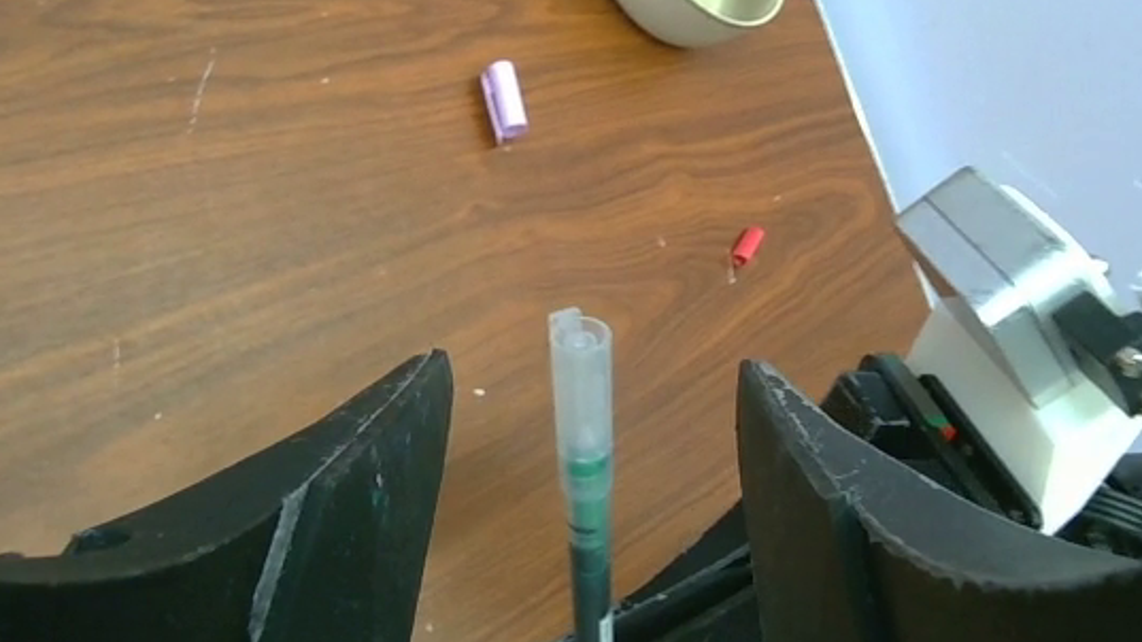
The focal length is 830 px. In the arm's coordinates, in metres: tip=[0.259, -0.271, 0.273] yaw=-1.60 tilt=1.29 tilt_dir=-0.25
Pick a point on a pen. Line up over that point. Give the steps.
Pen: pixel (588, 513)
Going straight down, the gripper lands at: (227, 484)
Offset right in the picture ≈ 0.023 m
Offset up in the picture ≈ -0.021 m
Picture right, in the arm's axes = (cos(yaw), sin(yaw)) = (cos(-1.60), sin(-1.60)) = (-0.029, -1.000)
Picture up, in the arm's axes = (-sin(yaw), cos(yaw)) = (1.000, -0.029)
Move = offset right * picture right + offset up * picture up = 0.023 * (-0.029, -1.000) + (-0.021) * (1.000, -0.029) = (-0.022, -0.022) m
Target = tip + move = (0.259, -0.271) + (-0.022, -0.022) = (0.237, -0.293) m
Distance to move = sqrt((-0.022)^2 + (-0.022)^2) = 0.031 m
Lined up before moving (within 0.02 m)? 0.031 >= 0.02, so no
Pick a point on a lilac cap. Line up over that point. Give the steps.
Lilac cap: pixel (498, 81)
Going straight down, the gripper lands at: (227, 484)
Offset right in the picture ≈ 0.100 m
Offset up in the picture ≈ 0.219 m
Picture right, in the arm's axes = (cos(yaw), sin(yaw)) = (cos(-1.60), sin(-1.60)) = (-0.029, -1.000)
Picture up, in the arm's axes = (-sin(yaw), cos(yaw)) = (1.000, -0.029)
Move = offset right * picture right + offset up * picture up = 0.100 * (-0.029, -1.000) + 0.219 * (1.000, -0.029) = (0.216, -0.106) m
Target = tip + move = (0.259, -0.271) + (0.216, -0.106) = (0.475, -0.377) m
Distance to move = sqrt(0.216^2 + (-0.106)^2) = 0.241 m
Lined up before moving (within 0.02 m)? 0.241 >= 0.02, so no
